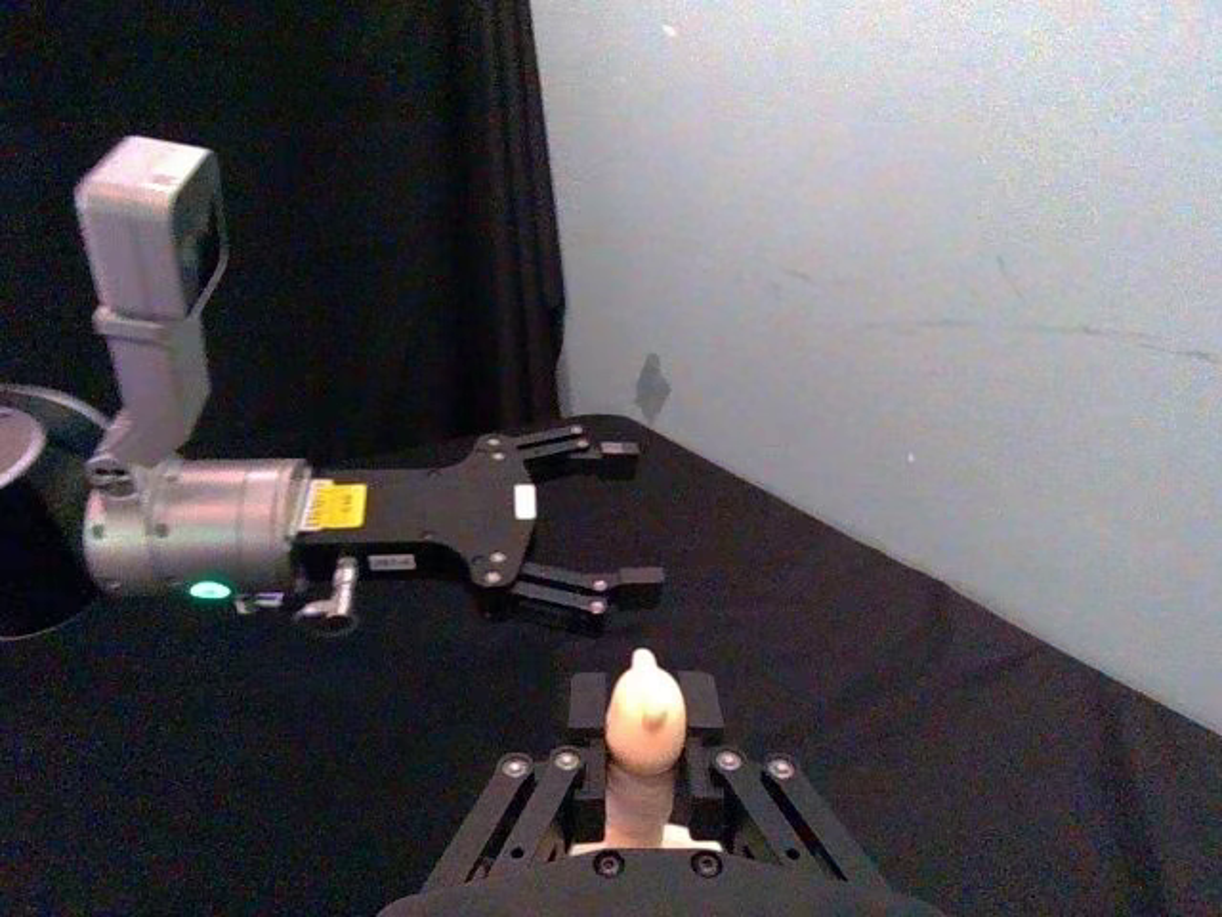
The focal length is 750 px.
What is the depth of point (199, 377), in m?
0.269
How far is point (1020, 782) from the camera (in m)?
0.337
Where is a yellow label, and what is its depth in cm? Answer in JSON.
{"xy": [337, 505], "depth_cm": 31.1}
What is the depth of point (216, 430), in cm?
86.9
